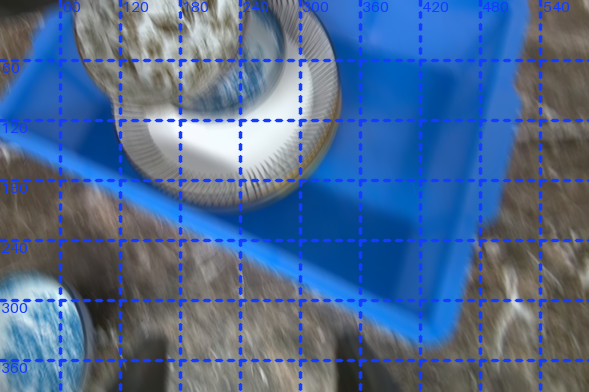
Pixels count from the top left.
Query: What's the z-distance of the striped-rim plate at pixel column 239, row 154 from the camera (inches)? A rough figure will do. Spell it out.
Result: Thirteen inches
